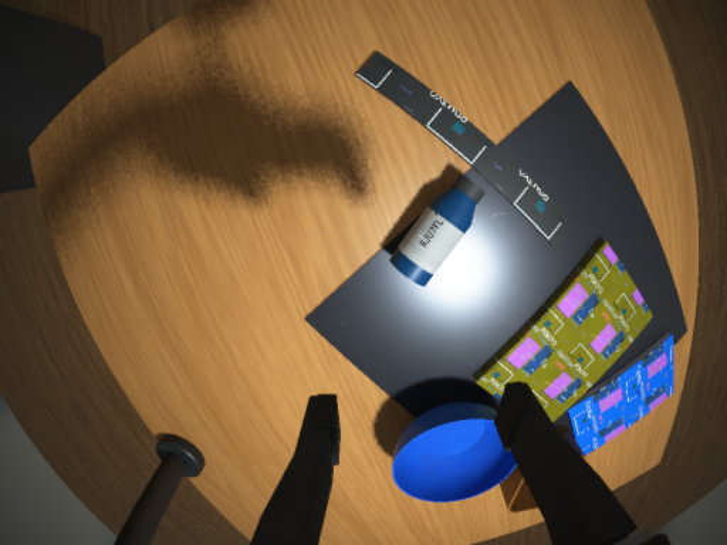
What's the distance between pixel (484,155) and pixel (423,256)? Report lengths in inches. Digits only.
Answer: 5
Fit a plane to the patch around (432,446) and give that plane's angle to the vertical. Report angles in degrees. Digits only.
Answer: 89
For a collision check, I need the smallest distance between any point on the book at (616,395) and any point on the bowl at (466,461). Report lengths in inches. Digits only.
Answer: 4
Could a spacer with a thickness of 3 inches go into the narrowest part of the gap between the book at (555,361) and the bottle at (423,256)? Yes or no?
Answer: yes
